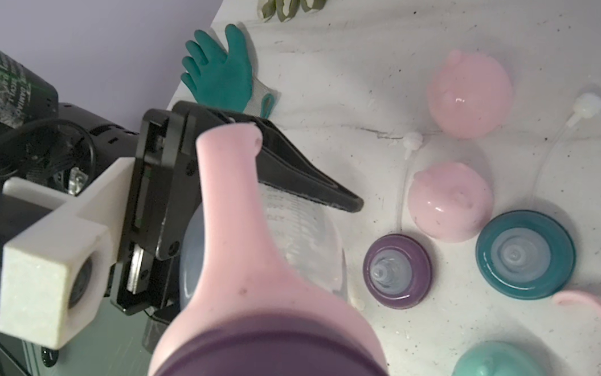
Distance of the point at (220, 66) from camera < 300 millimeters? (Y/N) N
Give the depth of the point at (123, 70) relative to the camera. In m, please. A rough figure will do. 0.64 meters
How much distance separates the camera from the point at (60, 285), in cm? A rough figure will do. 11 centimeters
